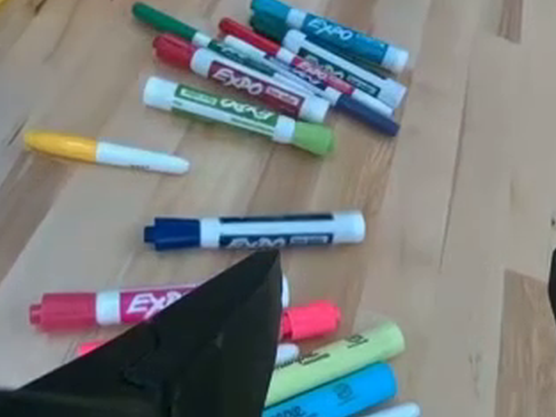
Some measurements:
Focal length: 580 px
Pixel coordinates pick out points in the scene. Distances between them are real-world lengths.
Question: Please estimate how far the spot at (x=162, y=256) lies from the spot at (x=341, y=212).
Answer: 0.108 metres.

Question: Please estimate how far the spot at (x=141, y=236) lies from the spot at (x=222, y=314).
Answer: 0.258 metres.

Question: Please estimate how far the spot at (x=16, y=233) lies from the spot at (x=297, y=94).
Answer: 0.179 metres.

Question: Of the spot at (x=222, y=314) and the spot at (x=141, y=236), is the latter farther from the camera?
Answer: Yes.

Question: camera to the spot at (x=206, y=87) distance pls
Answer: 0.388 metres.

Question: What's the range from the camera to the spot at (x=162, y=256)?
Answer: 0.325 metres.

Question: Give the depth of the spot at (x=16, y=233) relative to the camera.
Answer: 0.320 metres.

